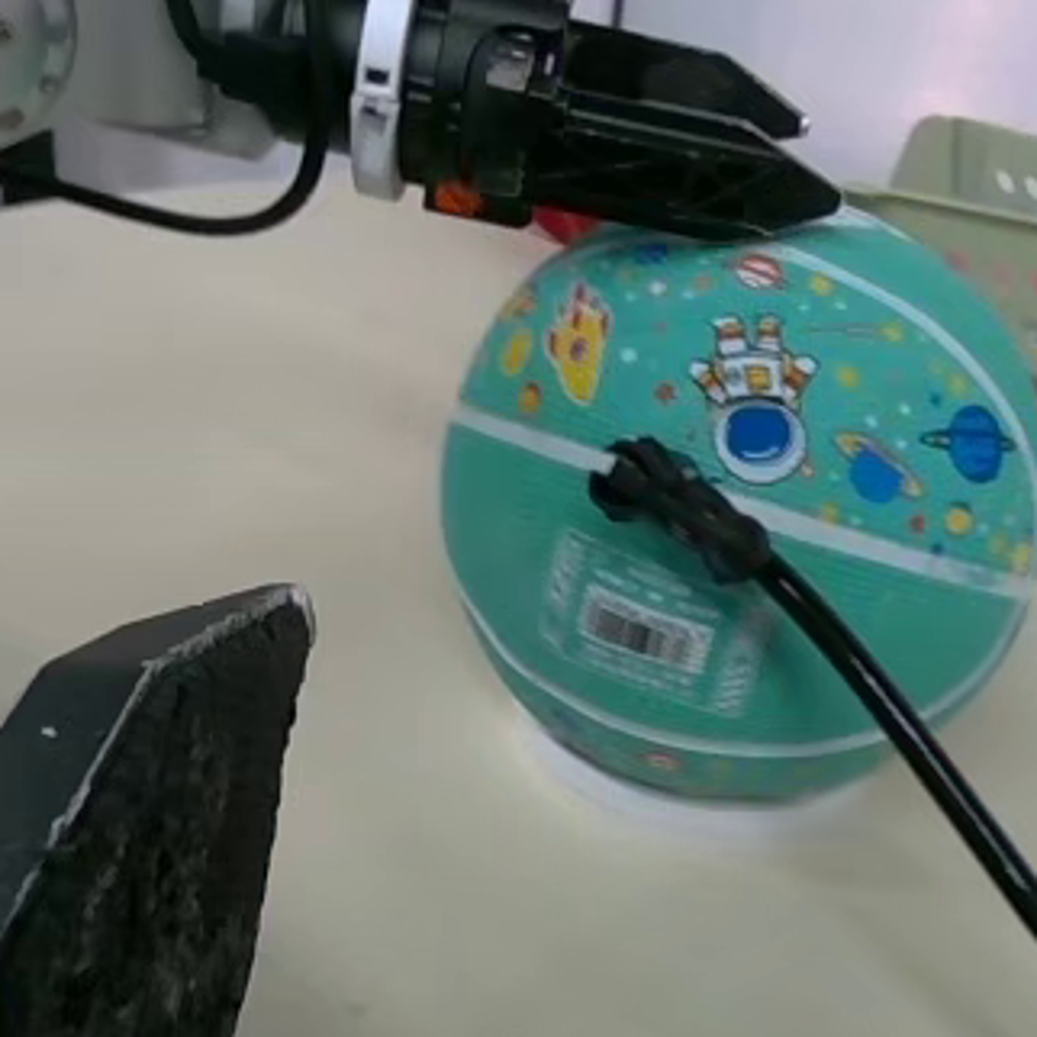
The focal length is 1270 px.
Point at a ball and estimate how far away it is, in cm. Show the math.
Position in the image: (855, 394)
Endpoints: (726, 246), (772, 798)
Size in pixels = √((772 - 726)² + (798 - 246)²) = 554 px
Real size ≈ 14.1 cm
Distance = focal length · real size / size in pixels = 1270 · 14.1 / 554 = 32.3 cm
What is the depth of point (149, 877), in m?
0.07
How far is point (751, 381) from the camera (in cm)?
29.4
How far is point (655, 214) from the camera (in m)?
0.30
